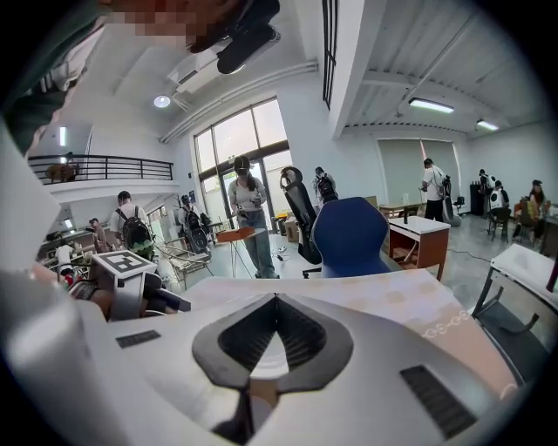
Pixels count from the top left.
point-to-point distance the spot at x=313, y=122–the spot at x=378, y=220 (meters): 3.59
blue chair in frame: yes
